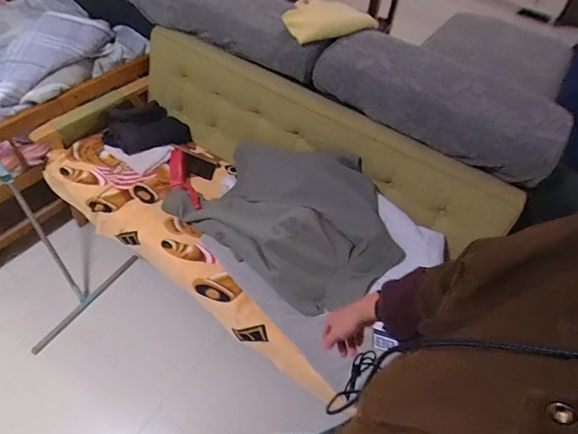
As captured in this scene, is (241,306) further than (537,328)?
Yes

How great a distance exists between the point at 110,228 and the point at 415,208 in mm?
1025

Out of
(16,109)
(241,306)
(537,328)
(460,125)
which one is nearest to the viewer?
(537,328)

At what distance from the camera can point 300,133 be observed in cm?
135.7

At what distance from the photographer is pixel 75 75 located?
1493 millimetres

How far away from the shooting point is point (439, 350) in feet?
0.877

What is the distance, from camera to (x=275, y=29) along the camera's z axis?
1240 mm

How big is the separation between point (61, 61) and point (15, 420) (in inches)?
53.06

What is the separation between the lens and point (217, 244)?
1.184 meters

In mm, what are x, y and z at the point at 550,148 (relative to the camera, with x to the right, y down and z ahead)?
(697, -182, 1021)

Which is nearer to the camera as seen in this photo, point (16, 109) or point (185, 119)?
point (16, 109)

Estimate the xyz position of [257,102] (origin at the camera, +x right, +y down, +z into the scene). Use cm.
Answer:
(-11.1, -41.1, 137.6)

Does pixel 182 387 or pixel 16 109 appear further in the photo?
pixel 182 387

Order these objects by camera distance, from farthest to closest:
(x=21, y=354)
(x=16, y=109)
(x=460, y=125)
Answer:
(x=21, y=354) > (x=16, y=109) > (x=460, y=125)

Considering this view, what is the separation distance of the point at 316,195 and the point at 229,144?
51.7cm

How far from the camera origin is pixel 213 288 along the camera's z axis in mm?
1190

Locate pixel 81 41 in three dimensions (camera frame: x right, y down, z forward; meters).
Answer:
(-0.812, -0.689, 1.501)

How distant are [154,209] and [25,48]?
29.37 inches

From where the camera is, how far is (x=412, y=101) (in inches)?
45.49

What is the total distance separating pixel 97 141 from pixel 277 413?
1.308m

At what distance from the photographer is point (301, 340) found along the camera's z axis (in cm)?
101.3

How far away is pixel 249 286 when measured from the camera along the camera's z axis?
1.104 meters

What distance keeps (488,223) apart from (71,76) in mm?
1575
